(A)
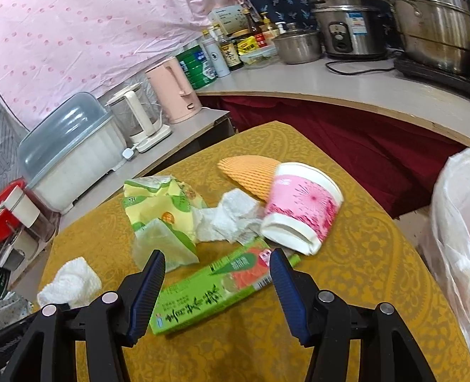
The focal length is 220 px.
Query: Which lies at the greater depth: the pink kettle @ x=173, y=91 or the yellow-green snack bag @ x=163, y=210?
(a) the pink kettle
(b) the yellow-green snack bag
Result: (a) the pink kettle
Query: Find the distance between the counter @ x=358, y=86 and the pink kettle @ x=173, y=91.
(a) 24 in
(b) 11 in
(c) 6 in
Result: (a) 24 in
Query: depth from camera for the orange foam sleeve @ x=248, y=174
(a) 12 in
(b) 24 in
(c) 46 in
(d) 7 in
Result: (a) 12 in
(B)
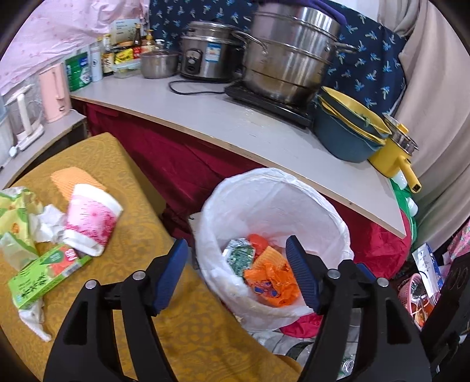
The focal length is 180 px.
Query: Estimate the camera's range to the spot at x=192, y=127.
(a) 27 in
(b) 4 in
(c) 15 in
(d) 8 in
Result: (c) 15 in
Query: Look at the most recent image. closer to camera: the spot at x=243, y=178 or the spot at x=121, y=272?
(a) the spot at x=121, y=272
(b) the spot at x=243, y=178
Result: (a) the spot at x=121, y=272
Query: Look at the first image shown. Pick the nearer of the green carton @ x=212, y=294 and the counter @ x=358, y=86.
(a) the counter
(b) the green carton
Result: (b) the green carton
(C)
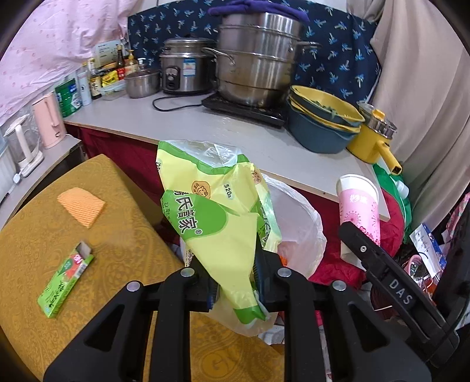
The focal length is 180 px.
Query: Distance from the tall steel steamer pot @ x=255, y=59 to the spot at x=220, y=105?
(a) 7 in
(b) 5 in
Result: (a) 7 in
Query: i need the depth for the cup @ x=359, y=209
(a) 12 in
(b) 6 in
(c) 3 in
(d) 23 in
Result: (b) 6 in
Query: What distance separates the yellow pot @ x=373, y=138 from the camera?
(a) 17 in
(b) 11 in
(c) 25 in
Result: (a) 17 in
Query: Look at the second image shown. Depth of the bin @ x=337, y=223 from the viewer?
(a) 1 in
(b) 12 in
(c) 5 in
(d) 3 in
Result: (b) 12 in
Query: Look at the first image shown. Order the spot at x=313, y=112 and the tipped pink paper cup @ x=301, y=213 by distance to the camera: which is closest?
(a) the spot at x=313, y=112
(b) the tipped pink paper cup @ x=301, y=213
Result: (b) the tipped pink paper cup @ x=301, y=213
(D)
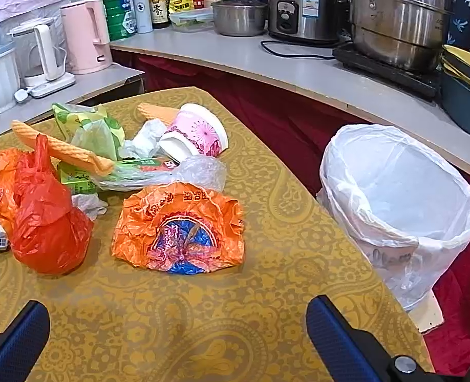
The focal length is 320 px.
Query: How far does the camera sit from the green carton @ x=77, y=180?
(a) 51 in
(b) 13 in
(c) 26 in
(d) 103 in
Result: (b) 13 in
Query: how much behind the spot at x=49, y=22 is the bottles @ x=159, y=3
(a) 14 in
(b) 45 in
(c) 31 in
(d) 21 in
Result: (a) 14 in
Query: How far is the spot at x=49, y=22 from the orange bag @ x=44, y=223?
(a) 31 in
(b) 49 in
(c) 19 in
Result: (a) 31 in
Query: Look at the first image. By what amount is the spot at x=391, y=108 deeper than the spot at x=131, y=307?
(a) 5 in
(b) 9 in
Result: (b) 9 in
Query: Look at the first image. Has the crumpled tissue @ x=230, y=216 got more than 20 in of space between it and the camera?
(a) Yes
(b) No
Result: (b) No
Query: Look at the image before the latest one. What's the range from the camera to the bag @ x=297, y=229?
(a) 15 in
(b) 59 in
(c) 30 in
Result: (a) 15 in
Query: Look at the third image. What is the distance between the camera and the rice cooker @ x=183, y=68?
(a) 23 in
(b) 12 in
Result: (a) 23 in
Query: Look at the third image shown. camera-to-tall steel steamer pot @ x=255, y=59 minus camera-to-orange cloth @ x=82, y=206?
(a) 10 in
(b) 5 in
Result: (b) 5 in
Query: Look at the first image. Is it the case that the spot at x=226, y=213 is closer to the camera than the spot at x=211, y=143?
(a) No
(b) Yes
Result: (b) Yes
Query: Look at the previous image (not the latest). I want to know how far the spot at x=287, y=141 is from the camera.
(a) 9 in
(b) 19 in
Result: (b) 19 in
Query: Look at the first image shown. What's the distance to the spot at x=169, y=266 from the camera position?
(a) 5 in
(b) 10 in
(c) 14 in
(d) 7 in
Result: (b) 10 in
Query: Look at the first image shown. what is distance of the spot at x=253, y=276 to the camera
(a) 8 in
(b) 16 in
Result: (a) 8 in
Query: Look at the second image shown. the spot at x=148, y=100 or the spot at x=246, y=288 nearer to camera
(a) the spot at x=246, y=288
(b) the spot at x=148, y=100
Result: (a) the spot at x=246, y=288
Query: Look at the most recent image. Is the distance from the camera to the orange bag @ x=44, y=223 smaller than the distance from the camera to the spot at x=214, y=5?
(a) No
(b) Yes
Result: (b) Yes
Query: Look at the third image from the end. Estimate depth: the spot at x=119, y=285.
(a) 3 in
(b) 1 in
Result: (a) 3 in
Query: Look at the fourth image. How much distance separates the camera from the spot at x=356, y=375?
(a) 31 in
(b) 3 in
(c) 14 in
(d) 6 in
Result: (b) 3 in
